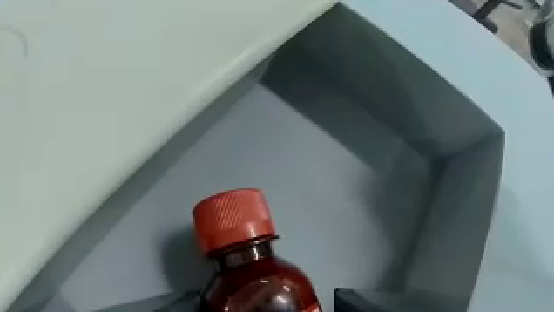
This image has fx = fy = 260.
Grasp planning: width of the red cap? No need to be exact. Write numbers in words.
Answer:
eighteen millimetres
How far into the scene is the red cap, counting from the camera? No need to be exact. Write numbers in words.
Answer:
eighty-seven millimetres
What's the overall length of the red cap? No need to be exact. Write numbers in words.
Answer:
twenty-eight millimetres
